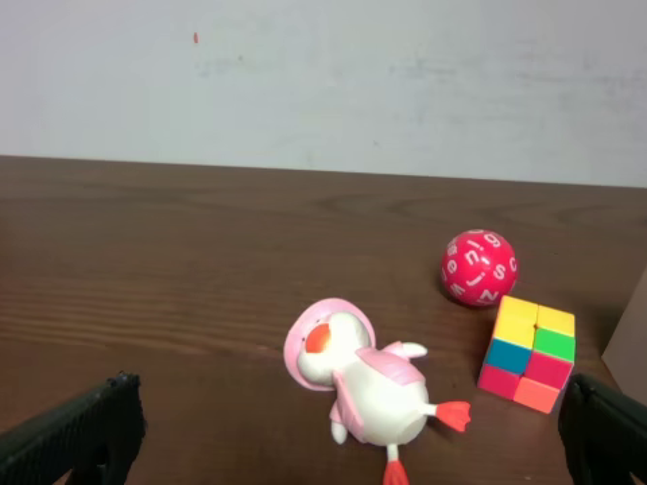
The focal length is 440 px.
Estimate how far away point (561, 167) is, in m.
0.599
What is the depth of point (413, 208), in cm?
53.0
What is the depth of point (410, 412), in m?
0.242
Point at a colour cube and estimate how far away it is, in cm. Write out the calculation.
Location: (526, 369)
Edge pixels: (517, 402), (544, 306)
Span in pixels = sqrt((544 - 517)**2 + (402 - 306)**2) = 100 px
Physical span ~ 6.7 cm
Distance from the camera = focal length * physical span / span in pixels = 440 * 6.7 / 100 = 29.5 cm
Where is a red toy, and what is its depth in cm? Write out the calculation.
Location: (479, 263)
Edge pixels: (479, 229), (479, 305)
Span in pixels = 305 - 229 = 76 px
Physical span ~ 6.2 cm
Distance from the camera = focal length * physical span / span in pixels = 440 * 6.2 / 76 = 35.9 cm
